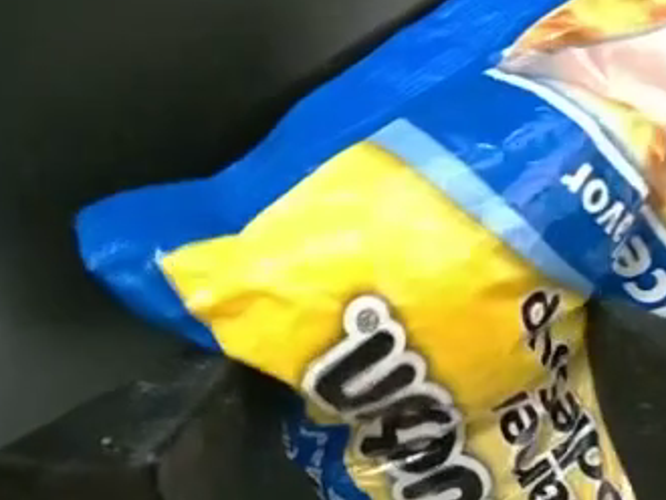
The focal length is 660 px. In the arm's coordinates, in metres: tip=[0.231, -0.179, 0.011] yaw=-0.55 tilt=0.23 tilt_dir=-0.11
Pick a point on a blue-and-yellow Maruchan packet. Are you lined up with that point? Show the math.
Blue-and-yellow Maruchan packet: at (533, 222)
Going straight down, the gripper lands at: (439, 321)
Gap right in the image ≈ 0.003 m
Gap up in the image ≈ 0.024 m
Image right, in the arm's axes = (cos(yaw), sin(yaw)) = (cos(-0.55), sin(-0.55)) = (0.853, -0.523)
Image up, in the arm's axes = (-sin(yaw), cos(yaw)) = (0.523, 0.853)
Move = gap right × image right + gap up × image up = 0.003 × (0.853, -0.523) + 0.024 × (0.523, 0.853) = (0.015, 0.019) m
New position = tip + move = (0.231, -0.179) + (0.015, 0.019) = (0.246, -0.160) m
Length of the move = √(0.015² + 0.019²) = 0.024 m
Lined up (within 0.02 m)? 0.024 ≥ 0.02, so no
